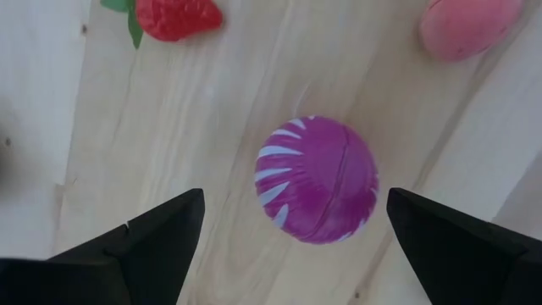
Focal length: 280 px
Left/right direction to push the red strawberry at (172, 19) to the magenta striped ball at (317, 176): right.
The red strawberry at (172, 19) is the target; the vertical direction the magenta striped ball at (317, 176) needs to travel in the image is up.
